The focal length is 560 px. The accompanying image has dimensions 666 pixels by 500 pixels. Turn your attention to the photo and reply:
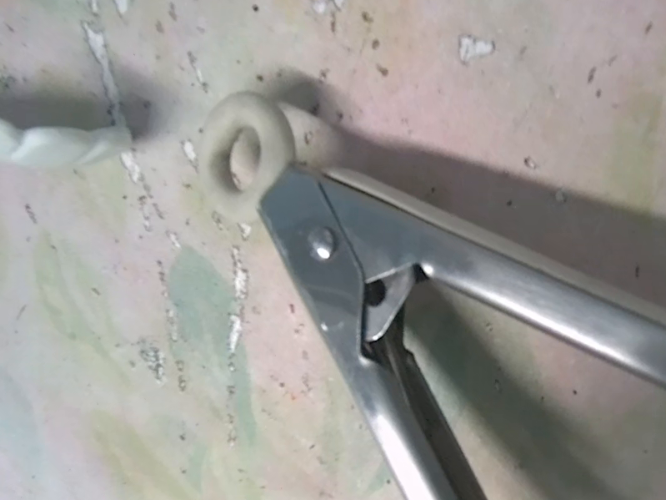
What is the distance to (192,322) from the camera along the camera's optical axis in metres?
0.158

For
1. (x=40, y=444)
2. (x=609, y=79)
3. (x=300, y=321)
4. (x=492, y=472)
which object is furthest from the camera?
(x=40, y=444)

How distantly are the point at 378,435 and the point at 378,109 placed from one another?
64mm

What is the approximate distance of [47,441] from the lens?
191 mm

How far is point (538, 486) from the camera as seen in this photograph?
11.7cm

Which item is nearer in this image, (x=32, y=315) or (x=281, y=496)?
(x=281, y=496)

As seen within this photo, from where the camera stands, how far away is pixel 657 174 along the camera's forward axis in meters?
0.099

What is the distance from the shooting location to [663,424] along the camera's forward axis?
0.102 meters

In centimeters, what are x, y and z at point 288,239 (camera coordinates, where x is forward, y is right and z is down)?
(11.2, -0.7, -0.1)

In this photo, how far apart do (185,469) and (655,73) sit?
150 millimetres

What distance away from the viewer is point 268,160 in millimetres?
130

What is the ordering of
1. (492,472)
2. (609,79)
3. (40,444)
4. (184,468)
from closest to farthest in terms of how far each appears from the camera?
(609,79) → (492,472) → (184,468) → (40,444)

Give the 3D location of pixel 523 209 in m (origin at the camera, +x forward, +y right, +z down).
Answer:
(0.113, 0.039, -0.008)

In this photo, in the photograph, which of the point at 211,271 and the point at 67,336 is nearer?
the point at 211,271

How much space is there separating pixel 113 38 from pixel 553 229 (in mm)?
109

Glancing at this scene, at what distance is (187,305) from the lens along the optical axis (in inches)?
6.24

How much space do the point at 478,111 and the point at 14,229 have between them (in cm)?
13.0

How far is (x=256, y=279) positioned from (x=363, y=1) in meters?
0.063

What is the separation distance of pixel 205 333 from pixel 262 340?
0.055ft

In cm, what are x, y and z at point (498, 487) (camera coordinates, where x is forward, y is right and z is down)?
(12.2, 3.8, 5.2)

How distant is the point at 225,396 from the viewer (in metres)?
0.157

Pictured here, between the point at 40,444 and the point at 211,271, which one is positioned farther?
the point at 40,444

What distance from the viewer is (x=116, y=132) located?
5.90 inches
